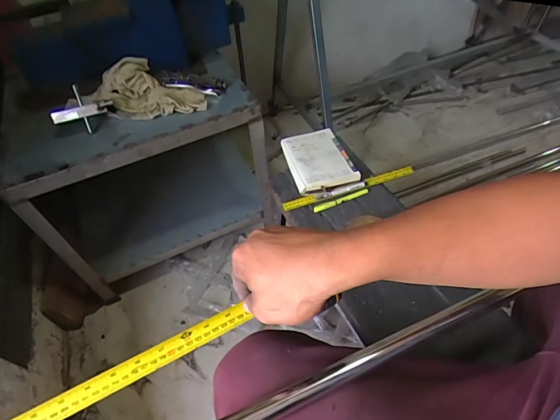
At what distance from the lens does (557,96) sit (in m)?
1.338

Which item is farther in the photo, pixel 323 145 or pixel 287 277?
pixel 323 145

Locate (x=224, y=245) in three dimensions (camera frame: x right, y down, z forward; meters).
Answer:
(-0.199, 0.125, 1.257)

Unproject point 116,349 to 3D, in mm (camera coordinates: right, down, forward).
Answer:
(-492, 419, 1059)

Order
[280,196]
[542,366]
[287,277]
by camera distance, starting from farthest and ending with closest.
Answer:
[280,196], [542,366], [287,277]

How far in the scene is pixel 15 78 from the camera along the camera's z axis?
88.5 centimetres

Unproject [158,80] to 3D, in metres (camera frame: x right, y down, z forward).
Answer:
(-0.311, -0.330, 0.898)

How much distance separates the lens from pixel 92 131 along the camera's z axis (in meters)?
0.827

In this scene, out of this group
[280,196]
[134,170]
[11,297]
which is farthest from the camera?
[134,170]

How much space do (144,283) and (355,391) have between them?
97.9 cm

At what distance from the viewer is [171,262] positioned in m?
1.225

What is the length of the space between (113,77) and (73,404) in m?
0.743

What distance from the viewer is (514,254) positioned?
29.3 cm

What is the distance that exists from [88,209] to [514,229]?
1180mm

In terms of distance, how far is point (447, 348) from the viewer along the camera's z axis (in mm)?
595

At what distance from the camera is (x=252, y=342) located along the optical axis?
1.441ft

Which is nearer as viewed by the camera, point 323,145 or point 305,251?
point 305,251

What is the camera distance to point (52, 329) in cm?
101.1

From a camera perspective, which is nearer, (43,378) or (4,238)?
(43,378)

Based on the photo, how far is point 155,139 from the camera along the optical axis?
0.805 meters

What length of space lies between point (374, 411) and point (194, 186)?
3.232 ft

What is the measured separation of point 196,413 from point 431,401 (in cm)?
75.1

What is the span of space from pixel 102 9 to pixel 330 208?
71.1cm
